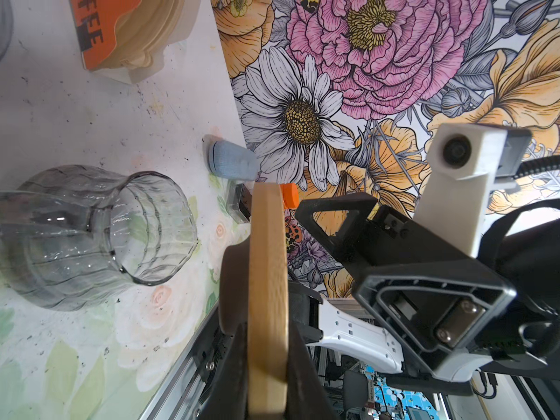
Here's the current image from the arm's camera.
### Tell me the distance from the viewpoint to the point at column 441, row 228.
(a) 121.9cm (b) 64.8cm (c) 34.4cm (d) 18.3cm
d

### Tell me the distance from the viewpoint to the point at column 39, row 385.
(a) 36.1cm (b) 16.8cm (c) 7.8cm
b

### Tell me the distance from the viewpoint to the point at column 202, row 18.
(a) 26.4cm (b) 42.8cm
b

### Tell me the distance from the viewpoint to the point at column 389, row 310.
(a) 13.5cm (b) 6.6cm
a

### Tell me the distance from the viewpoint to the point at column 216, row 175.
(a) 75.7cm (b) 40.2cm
b

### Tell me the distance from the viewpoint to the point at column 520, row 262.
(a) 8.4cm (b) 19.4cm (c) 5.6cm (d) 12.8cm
b

